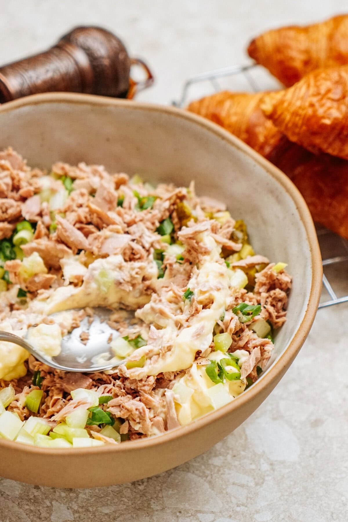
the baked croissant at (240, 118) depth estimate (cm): 56.5
